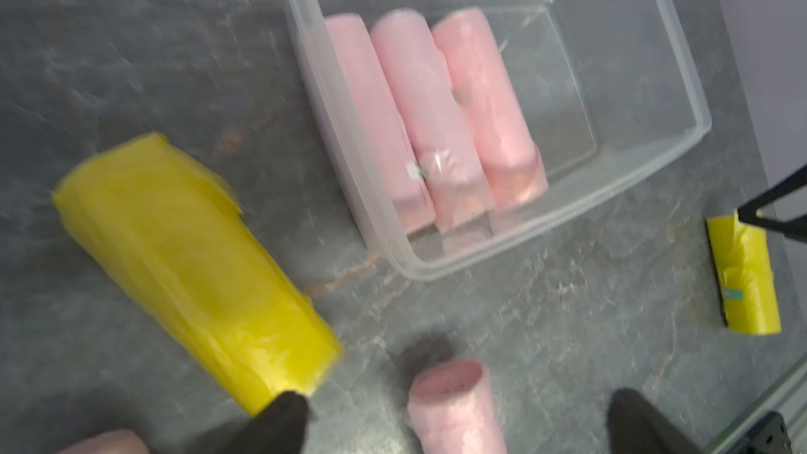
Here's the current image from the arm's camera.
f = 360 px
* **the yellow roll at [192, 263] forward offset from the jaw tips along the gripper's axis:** 7.0 centimetres.
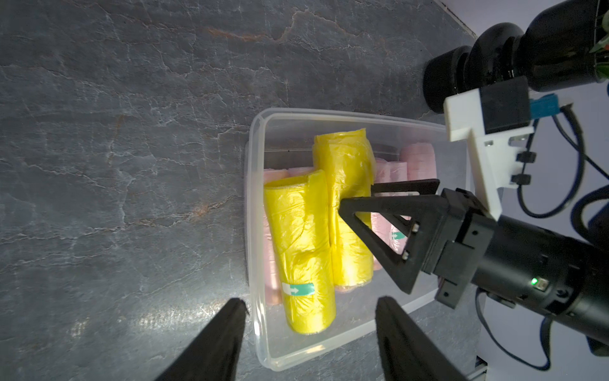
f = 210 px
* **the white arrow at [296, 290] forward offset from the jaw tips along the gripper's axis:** 6.0 centimetres.
